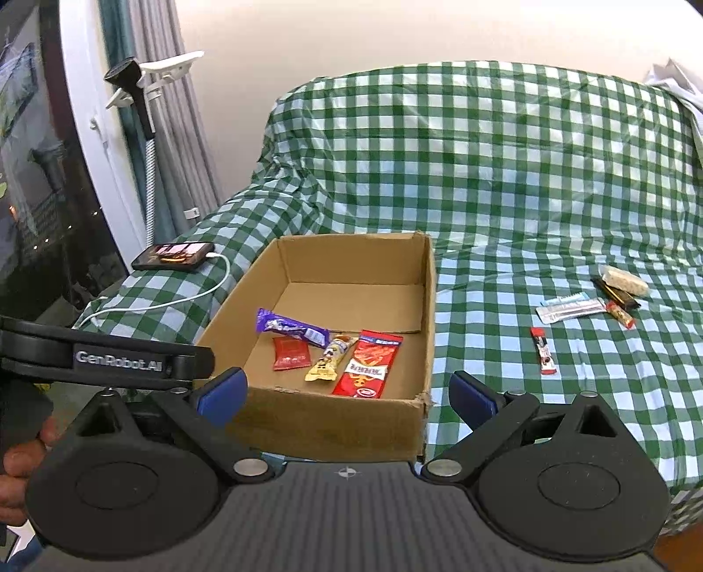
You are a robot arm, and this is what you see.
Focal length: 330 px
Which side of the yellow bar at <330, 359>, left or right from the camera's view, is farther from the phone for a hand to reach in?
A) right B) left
A
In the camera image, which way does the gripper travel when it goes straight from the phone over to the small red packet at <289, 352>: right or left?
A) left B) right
B
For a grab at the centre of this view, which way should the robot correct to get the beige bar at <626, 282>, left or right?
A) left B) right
B
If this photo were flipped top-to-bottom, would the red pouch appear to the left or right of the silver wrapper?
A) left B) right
A
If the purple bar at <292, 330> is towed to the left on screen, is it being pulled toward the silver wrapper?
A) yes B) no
B
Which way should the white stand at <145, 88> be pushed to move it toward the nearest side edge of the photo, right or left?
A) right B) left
B
